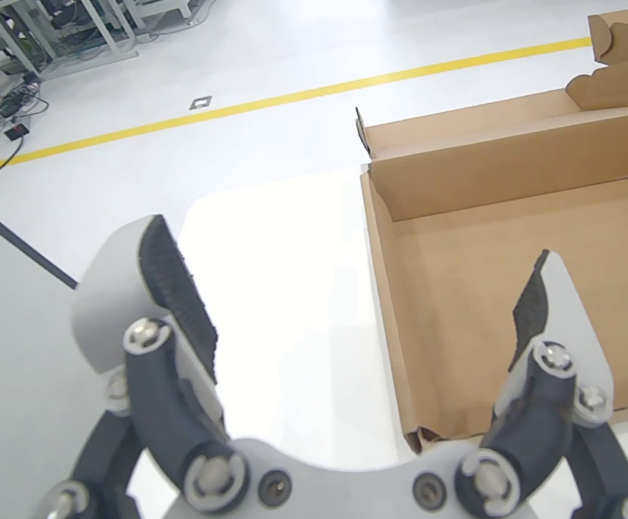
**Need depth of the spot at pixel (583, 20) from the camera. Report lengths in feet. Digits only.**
5.5

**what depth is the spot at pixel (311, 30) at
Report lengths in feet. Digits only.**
7.3

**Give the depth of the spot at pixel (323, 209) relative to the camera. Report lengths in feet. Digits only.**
1.3

